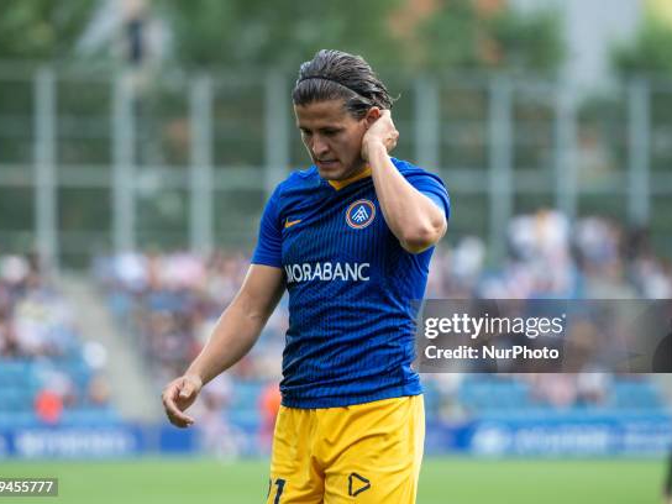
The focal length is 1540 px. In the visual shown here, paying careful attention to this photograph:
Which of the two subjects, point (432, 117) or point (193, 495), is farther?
point (432, 117)

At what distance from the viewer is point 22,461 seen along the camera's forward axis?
2327cm

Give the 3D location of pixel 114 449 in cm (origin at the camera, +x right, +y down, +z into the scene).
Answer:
(-360, 320, 2501)

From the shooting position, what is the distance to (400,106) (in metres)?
29.9

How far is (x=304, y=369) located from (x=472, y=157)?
25.7 meters

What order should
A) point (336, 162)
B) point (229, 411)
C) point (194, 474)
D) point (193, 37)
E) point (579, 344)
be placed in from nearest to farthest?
point (336, 162) < point (579, 344) < point (194, 474) < point (229, 411) < point (193, 37)

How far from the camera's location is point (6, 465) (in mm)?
22128

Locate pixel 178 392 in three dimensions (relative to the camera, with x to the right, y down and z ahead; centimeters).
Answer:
(-51, 45, 496)

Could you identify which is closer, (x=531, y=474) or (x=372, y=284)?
(x=372, y=284)

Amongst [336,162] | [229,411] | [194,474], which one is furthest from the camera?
[229,411]

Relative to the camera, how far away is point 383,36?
45.2 meters

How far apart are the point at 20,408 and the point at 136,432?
196 cm

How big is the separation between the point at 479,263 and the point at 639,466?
669 centimetres

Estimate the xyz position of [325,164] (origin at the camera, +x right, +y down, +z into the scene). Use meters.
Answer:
(-0.03, -0.27, 4.82)

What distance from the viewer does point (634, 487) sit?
18.6m

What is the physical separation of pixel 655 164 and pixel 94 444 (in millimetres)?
12871

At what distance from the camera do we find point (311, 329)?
4.92m

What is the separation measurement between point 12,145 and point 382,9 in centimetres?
1851

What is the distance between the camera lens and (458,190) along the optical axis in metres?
30.3

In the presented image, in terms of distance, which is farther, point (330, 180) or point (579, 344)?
point (579, 344)

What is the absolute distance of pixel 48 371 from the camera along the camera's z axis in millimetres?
24393

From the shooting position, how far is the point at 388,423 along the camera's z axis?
190 inches

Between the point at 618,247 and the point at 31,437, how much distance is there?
12.4 m
